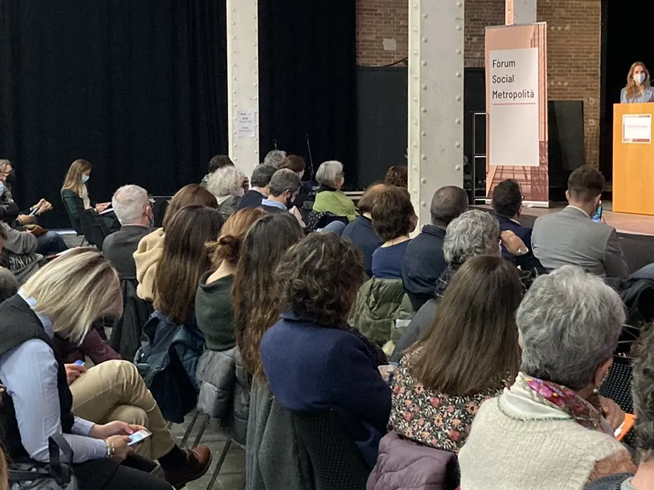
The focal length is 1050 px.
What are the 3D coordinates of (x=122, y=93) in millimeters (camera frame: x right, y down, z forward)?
(-2794, -2073, 14228)

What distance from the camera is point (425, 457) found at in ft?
8.15

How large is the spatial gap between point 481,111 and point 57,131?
5.70 m

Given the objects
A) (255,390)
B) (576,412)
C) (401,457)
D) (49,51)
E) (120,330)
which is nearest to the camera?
(576,412)

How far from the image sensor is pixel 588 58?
15.9 meters

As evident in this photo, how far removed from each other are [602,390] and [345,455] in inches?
43.2

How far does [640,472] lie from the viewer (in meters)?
1.48

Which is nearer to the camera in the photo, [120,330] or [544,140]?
[120,330]

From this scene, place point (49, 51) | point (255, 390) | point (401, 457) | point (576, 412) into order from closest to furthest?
point (576, 412) < point (401, 457) < point (255, 390) < point (49, 51)

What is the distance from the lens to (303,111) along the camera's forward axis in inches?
587

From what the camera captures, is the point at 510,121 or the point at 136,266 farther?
the point at 510,121

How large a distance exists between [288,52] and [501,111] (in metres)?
8.18

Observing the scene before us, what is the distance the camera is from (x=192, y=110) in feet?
47.7

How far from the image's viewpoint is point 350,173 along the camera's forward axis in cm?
1515

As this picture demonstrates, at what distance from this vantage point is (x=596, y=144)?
1602cm

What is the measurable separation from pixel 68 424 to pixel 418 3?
388 centimetres

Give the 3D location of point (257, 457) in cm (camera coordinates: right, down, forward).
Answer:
(-22, 66, 330)

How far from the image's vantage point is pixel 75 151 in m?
14.1

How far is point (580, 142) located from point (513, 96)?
26.2ft

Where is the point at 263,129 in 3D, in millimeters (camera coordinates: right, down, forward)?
(-903, -1647, 14842)

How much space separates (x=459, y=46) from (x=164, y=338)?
8.99 feet

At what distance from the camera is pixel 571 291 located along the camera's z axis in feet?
6.89

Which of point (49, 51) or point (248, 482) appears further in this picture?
point (49, 51)
